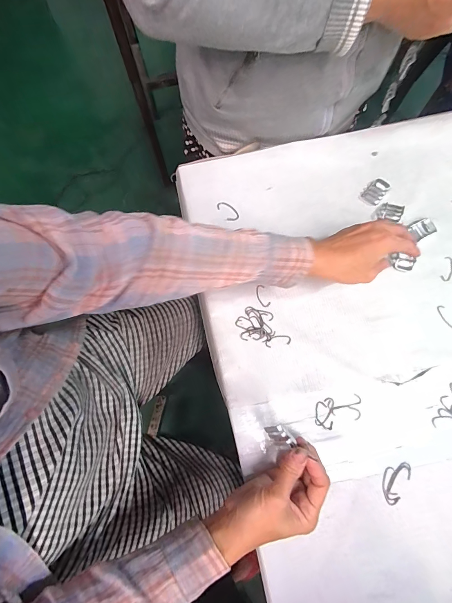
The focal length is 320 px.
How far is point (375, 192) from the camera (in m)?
0.47
